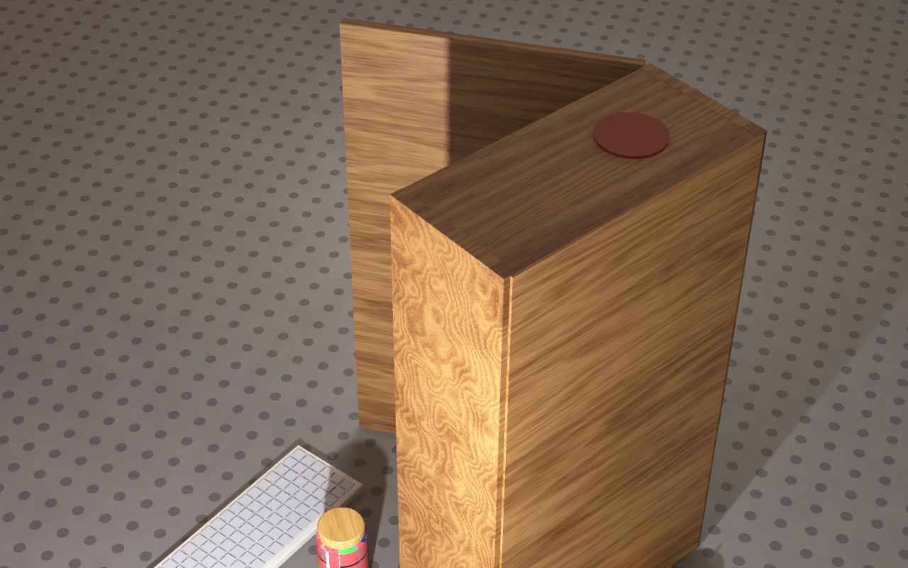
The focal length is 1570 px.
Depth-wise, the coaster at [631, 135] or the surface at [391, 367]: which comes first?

the coaster at [631, 135]

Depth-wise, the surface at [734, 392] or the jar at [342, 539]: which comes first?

the jar at [342, 539]

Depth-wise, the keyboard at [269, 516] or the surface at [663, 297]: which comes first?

the surface at [663, 297]

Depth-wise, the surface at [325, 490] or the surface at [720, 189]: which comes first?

the surface at [720, 189]

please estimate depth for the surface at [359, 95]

6.6 ft

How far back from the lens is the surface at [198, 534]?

7.3 ft

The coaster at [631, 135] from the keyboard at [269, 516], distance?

2.8 ft

